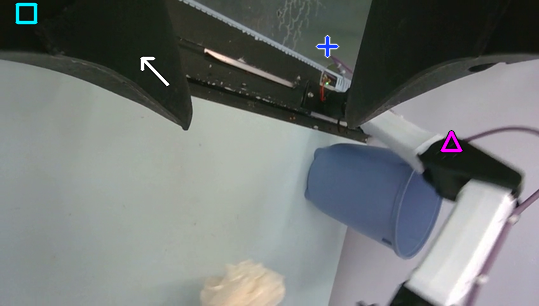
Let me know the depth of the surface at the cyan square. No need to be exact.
52 mm
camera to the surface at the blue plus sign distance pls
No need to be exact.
704 mm
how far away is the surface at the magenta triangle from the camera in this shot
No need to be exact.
422 mm
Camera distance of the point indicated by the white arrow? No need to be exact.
92 mm
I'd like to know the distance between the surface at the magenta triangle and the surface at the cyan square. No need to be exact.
497 mm
